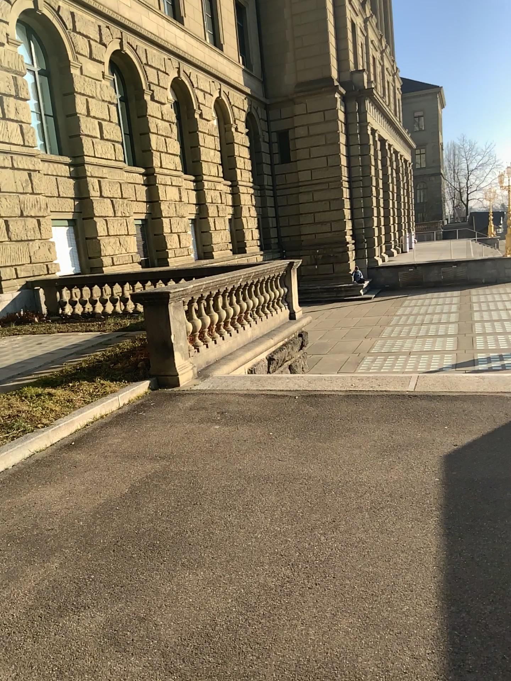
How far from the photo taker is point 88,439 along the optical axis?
16.2 ft

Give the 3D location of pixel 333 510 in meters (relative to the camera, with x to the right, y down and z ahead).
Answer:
(0.43, 0.98, 3.12)

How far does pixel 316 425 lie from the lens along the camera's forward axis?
4.53 meters

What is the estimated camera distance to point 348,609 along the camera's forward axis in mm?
2285

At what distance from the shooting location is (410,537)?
2764mm

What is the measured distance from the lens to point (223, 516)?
10.4ft

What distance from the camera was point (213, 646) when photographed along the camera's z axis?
213 cm

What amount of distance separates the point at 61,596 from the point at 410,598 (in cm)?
152

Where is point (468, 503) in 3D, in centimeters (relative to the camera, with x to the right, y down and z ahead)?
(115, 91, 304)

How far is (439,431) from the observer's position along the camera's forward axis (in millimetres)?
4125

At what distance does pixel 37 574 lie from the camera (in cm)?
272

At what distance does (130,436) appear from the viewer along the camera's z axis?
4824 millimetres

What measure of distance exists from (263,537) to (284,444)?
4.38 feet

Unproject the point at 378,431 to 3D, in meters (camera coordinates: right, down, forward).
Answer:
(0.93, 0.74, 4.27)

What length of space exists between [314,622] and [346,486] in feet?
4.05

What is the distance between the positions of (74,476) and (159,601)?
176 centimetres

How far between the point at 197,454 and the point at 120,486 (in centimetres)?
66
